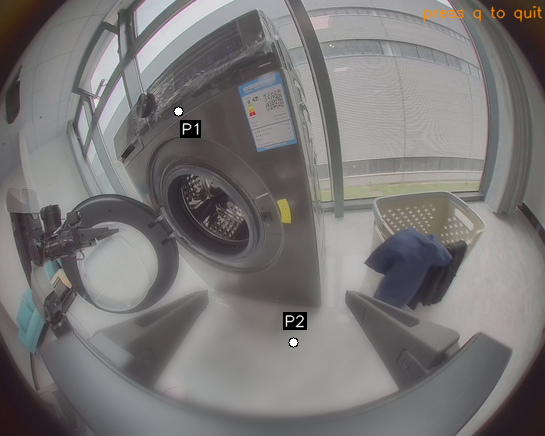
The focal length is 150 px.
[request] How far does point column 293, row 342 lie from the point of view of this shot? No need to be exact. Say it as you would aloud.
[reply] Seventeen inches.
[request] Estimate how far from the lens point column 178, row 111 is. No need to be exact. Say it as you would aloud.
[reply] Eight inches.
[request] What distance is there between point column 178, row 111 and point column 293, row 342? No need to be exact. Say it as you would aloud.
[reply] Twenty-nine inches.
